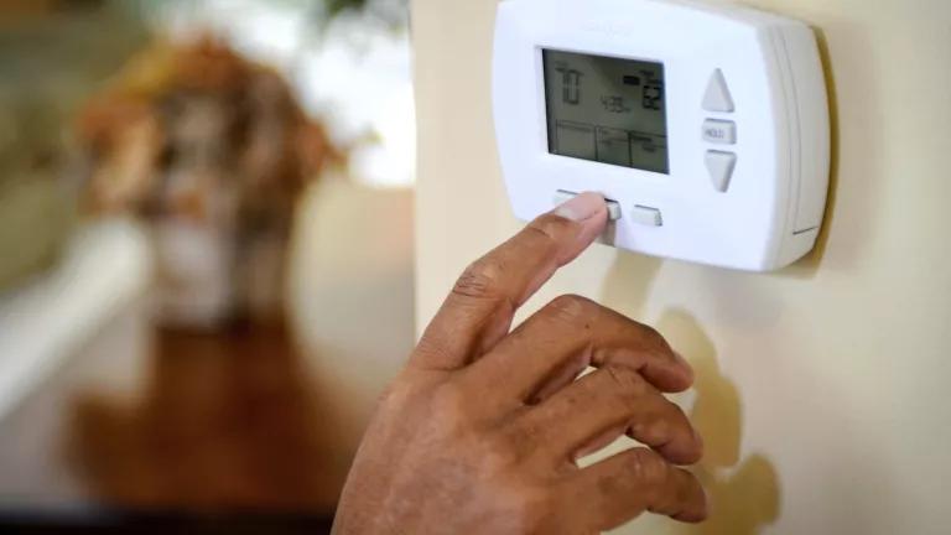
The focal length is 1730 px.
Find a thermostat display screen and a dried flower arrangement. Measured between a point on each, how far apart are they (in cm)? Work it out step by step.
Thermostat display screen: pixel (606, 109), depth ~ 65.3 cm
Dried flower arrangement: pixel (206, 175), depth ~ 230.1 cm
Gap in the image plane ~ 41.3 cm
Depth gap = 230.1 - 65.3 = 164.8 cm
Straight-line distance = sqrt(gap in the image plane**2 + depth gap**2) = sqrt(41.3**2 + 164.8**2) = 169.9 cm
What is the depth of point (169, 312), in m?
2.34
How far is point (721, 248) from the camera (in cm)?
62.7
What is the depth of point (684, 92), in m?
0.62
